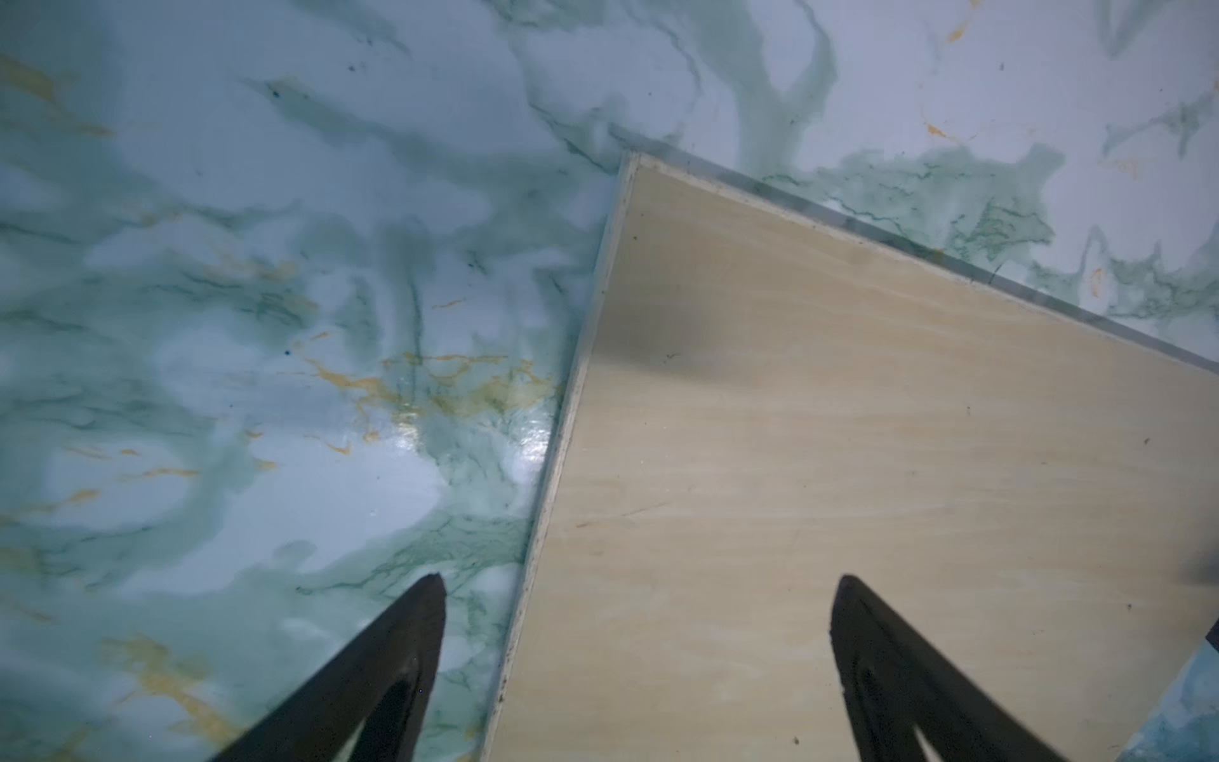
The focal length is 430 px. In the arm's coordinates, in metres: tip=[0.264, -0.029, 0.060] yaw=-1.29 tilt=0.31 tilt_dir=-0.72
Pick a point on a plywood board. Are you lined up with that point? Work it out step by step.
Plywood board: at (827, 411)
Where the gripper would land: (590, 476)
Error right in the picture: about 0.088 m
Error up in the picture: about 0.013 m
Picture right, in the arm's axes = (cos(yaw), sin(yaw)) = (cos(-1.29), sin(-1.29)) = (0.277, -0.961)
Picture up, in the arm's axes = (-sin(yaw), cos(yaw)) = (0.961, 0.277)
Move = error right * picture right + error up * picture up = 0.088 * (0.277, -0.961) + 0.013 * (0.961, 0.277) = (0.037, -0.081) m
Target = tip + move = (0.264, -0.029) + (0.037, -0.081) = (0.301, -0.110) m
Distance to move = sqrt(0.037^2 + (-0.081)^2) = 0.089 m
Lined up (within 0.02 m)? 0.089 >= 0.02, so no
